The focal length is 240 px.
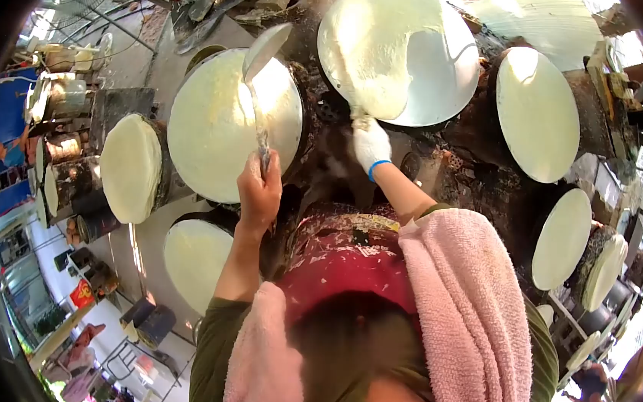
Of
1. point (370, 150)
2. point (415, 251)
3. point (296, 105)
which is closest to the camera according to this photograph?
point (415, 251)

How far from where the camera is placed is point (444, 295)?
7.41 inches

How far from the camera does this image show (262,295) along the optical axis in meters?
0.220

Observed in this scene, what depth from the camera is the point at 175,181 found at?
28.76 inches

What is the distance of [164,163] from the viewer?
0.642 metres

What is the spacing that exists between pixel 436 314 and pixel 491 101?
56.6 cm

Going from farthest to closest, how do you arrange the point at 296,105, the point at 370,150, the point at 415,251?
1. the point at 296,105
2. the point at 370,150
3. the point at 415,251

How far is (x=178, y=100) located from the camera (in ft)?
1.652

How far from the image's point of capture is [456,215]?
273 mm

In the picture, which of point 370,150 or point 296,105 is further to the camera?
point 296,105

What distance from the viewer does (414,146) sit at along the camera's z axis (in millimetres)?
1222

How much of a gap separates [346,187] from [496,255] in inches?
42.52

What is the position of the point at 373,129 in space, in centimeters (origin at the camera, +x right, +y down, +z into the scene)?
(10.2, -14.3, 44.2)

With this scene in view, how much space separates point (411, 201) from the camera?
14.96 inches

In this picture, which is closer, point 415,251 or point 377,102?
point 415,251

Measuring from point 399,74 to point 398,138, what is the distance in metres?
0.806

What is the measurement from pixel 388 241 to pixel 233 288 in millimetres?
290

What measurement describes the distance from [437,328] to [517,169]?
56.9 cm

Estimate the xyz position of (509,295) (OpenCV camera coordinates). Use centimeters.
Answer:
(18.0, 8.8, 15.7)

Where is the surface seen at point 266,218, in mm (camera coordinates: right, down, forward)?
(-78, 25, 329)

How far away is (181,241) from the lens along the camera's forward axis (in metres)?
0.622

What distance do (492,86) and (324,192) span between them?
1.020 m
